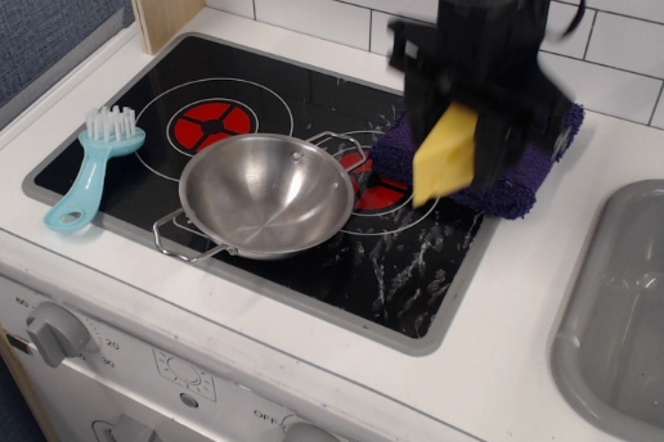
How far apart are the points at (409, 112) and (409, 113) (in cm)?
0.1
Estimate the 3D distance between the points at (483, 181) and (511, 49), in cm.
6.7
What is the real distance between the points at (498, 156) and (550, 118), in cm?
3.2
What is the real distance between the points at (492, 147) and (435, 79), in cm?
4.6
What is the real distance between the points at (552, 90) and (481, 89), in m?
0.041
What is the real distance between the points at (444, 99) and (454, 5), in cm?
7.4
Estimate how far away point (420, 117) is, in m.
0.396
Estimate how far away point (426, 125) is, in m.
0.401
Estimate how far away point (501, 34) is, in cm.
34.3
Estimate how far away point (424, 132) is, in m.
0.403
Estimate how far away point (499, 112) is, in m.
0.357
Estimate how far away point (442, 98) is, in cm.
39.8
